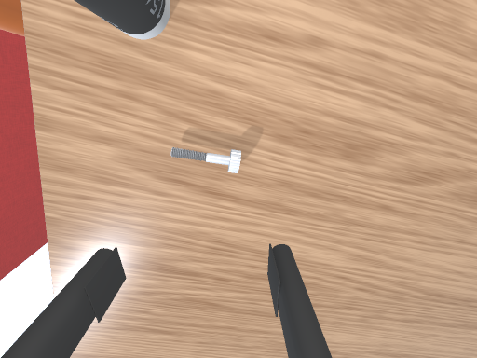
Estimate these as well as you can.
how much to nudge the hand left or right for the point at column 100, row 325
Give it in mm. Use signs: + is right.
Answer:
-191
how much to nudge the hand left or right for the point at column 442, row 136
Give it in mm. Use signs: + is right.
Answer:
254
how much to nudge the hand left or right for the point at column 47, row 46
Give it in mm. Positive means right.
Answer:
-141
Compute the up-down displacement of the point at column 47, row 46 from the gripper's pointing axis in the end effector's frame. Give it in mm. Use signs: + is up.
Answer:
116
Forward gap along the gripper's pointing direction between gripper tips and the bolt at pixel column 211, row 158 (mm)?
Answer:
117
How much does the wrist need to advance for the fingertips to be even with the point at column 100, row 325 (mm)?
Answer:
128
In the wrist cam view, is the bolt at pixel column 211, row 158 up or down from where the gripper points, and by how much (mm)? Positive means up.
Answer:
19
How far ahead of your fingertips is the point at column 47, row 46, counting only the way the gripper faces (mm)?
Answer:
129
